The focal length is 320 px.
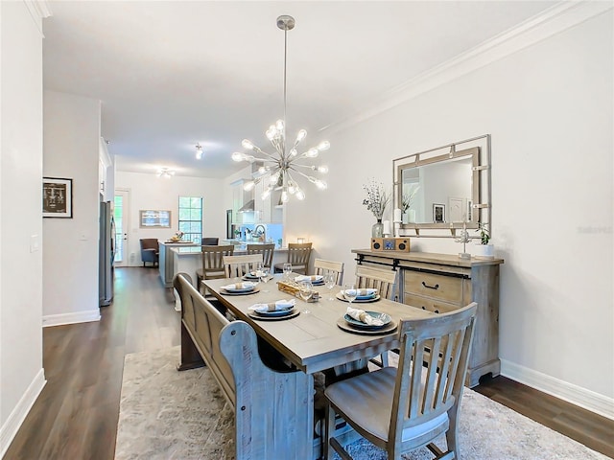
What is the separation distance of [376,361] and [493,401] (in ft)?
2.90

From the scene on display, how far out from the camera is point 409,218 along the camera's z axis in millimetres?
3674

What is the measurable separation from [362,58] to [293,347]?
2763mm

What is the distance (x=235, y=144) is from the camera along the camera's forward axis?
6172mm

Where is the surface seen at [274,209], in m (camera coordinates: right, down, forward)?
(-0.70, -0.45, 6.98)

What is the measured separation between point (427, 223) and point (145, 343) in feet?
10.9

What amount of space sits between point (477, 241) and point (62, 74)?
4.59 m

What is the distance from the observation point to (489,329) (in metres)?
2.68

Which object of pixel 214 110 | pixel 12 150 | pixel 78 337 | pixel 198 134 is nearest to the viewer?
pixel 12 150

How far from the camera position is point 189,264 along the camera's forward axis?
4926mm

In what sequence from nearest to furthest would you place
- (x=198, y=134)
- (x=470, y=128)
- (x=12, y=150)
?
1. (x=12, y=150)
2. (x=470, y=128)
3. (x=198, y=134)

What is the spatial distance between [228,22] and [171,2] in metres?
0.42

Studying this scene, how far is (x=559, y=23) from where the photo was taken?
93.7 inches

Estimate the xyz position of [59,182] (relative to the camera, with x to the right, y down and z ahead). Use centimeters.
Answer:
(-310, -60, 400)

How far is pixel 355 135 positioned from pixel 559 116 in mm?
2512

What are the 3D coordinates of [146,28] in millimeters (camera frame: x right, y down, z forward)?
(-1311, -1647, 2604)

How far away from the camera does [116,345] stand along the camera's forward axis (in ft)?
11.1

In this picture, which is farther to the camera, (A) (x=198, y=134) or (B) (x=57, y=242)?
(A) (x=198, y=134)

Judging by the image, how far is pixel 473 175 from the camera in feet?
9.73

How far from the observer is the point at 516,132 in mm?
2656

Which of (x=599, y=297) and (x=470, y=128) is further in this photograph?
(x=470, y=128)

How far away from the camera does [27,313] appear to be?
7.26 feet

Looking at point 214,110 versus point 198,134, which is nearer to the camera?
point 214,110
